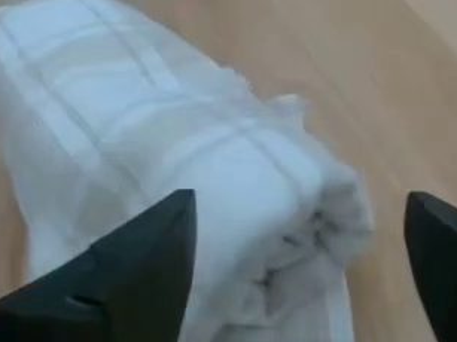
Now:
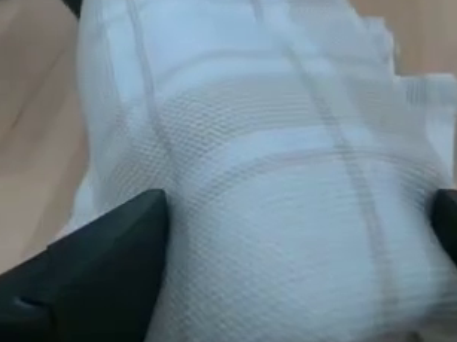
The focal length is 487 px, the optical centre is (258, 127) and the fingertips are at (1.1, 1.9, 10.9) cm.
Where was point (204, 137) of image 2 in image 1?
[150, 154]
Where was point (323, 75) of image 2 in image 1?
[212, 101]
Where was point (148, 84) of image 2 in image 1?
[91, 136]
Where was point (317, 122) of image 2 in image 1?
[218, 122]
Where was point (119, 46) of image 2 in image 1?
[54, 119]
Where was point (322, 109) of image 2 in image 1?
[219, 116]
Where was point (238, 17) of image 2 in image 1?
[138, 82]
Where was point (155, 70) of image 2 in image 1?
[94, 126]
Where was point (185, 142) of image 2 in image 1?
[136, 161]
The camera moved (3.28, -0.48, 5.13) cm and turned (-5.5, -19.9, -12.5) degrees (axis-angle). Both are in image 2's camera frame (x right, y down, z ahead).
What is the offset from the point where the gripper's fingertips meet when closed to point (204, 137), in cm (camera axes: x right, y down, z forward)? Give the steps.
In image 1: (150, 154)
Lens distortion: small
With the camera's turn undone = (150, 154) rotated by (5.5, 19.9, 12.5) degrees = (322, 102)
Disparity in x = 322 − 204 = 118 px
Pixels from centre = 322 − 258 = 64 px
Depth = (focal length × move right − pixels from centre × move ahead) / disparity = (487 × 3.28 − 64 × 5.13) / 118 = (1597.36 − 328.32) / 118 = 1269.04 / 118 = 10.8 cm
Right of the camera = (x − centre x) × depth / focal length = (204 − 258) × 10.8 / 487 = -1.2 cm
Down from the camera = (y − centre y) × depth / focal length = (137 − 127) × 10.8 / 487 = 0.2 cm
From the fingertips = (right, down, depth) − fingertips = (-1.2, 0.2, 10.8) − (1.1, 1.9, 10.9) = (-2.3, -1.7, -0.1) cm
If I closed now, would that point be between the fingertips? maybe
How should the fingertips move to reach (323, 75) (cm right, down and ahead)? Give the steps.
In image 1: (212, 101)
Lens distortion: small
With the camera's turn undone = (212, 101) rotated by (5.5, 19.9, 12.5) degrees = (396, 61)
Disparity in x = 396 − 323 = 73 px
Pixels from centre = 396 − 258 = 138 px
Depth = (focal length × move right − pixels from centre × move ahead) / disparity = (487 × 3.28 − 138 × 5.13) / 73 = (1597.36 − 707.94) / 73 = 889.42 / 73 = 12.2 cm
Right of the camera = (x − centre x) × depth / focal length = (323 − 258) × 12.2 / 487 = 1.6 cm
Down from the camera = (y − centre y) × depth / focal length = (75 − 127) × 12.2 / 487 = -1.3 cm
From the fingertips = (right, down, depth) − fingertips = (1.6, -1.3, 12.2) − (1.1, 1.9, 10.9) = (0.5, -3.2, 1.3) cm
If I closed now, would that point be between the fingertips? no
